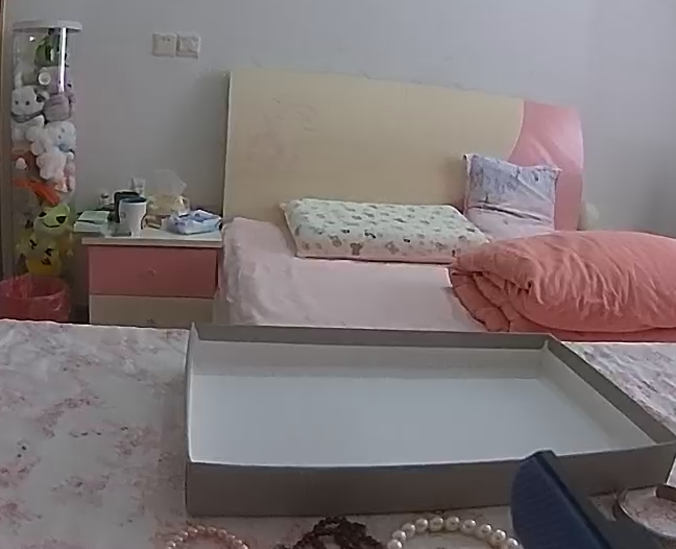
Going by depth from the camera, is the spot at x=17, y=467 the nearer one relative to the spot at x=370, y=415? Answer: yes
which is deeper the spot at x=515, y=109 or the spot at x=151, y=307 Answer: the spot at x=515, y=109
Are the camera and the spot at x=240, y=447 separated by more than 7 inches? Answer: yes
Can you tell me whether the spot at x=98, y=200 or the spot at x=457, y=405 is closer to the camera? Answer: the spot at x=457, y=405
